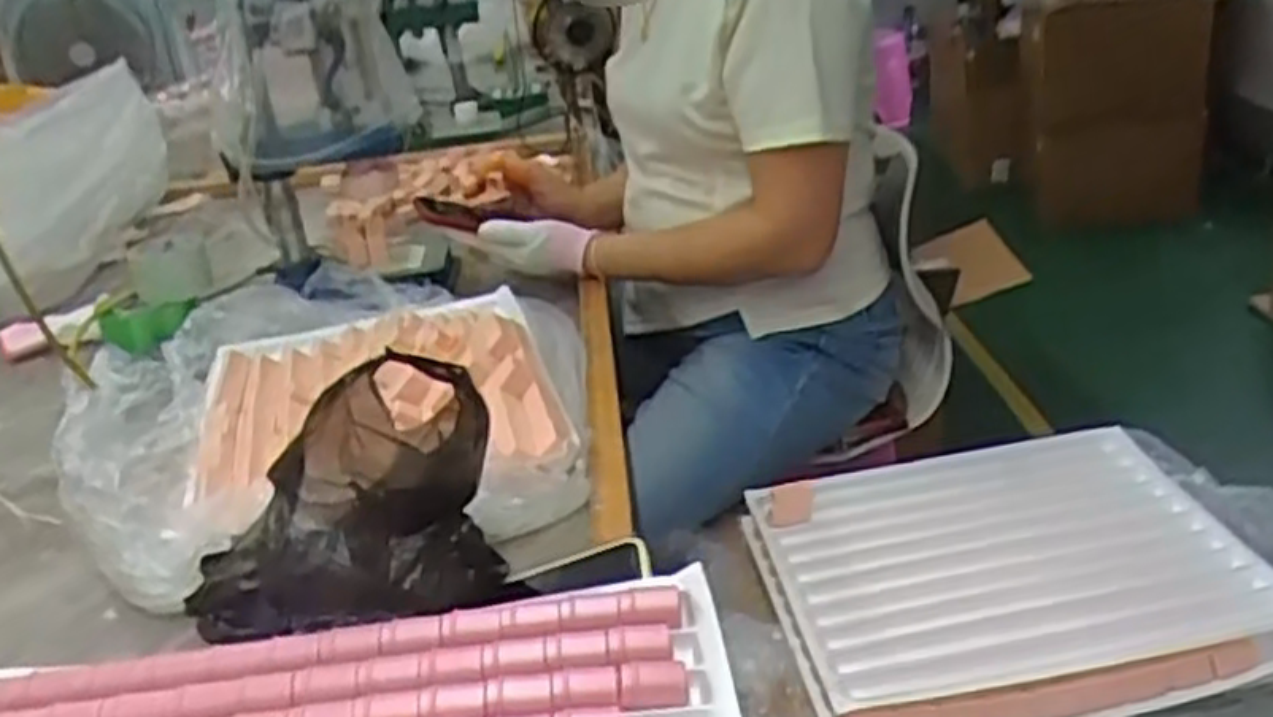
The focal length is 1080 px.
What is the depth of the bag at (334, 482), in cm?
69.3
